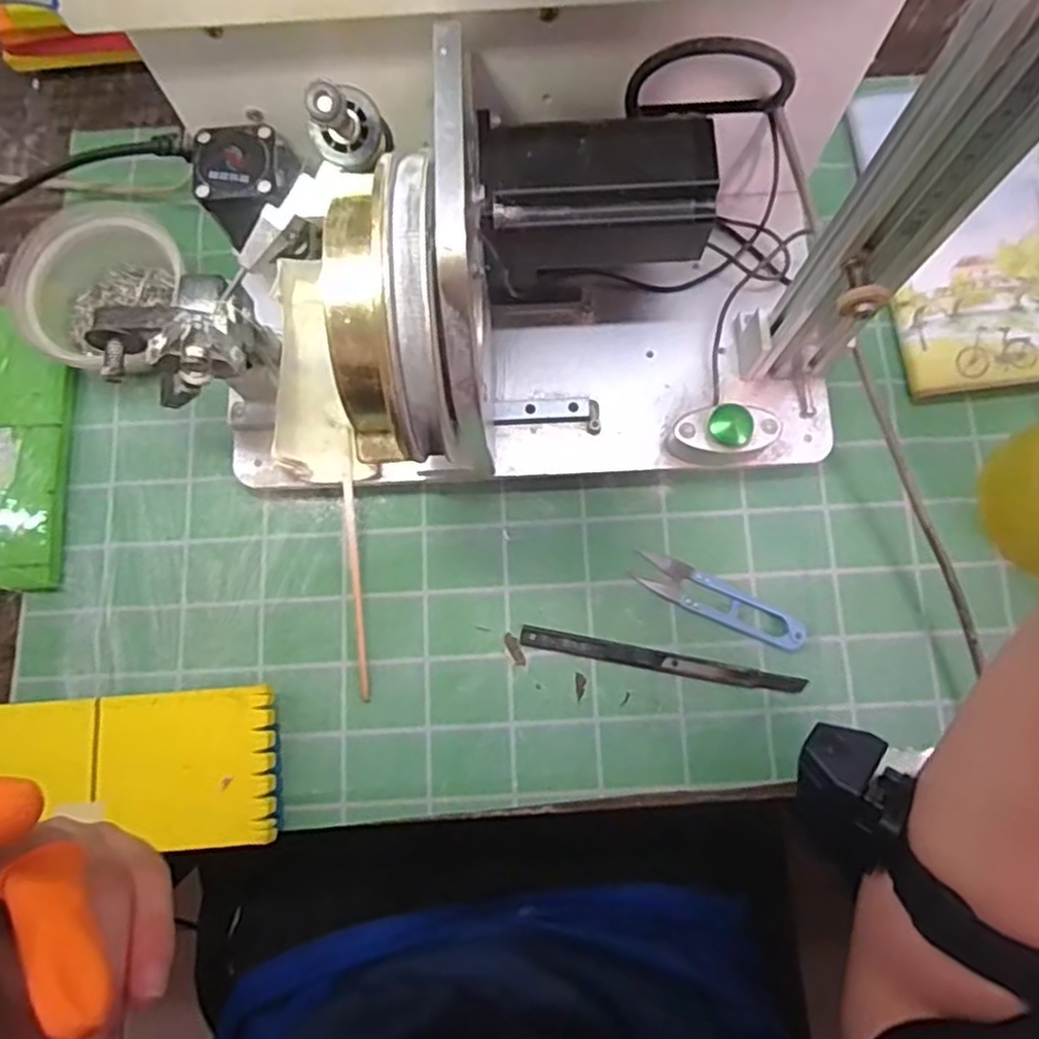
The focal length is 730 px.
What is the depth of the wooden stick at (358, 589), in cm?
42.3
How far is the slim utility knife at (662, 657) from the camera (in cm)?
41.9
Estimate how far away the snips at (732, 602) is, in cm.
42.2
